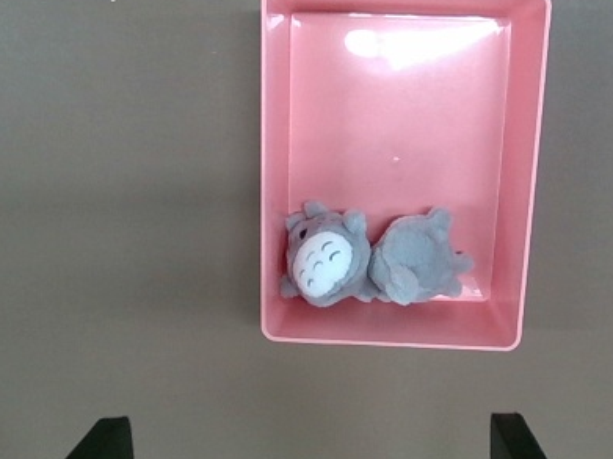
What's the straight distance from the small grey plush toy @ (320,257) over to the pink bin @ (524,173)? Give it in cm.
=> 20.3 cm
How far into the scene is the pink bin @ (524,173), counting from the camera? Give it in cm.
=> 53.1 cm
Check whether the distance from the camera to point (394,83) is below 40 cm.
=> no
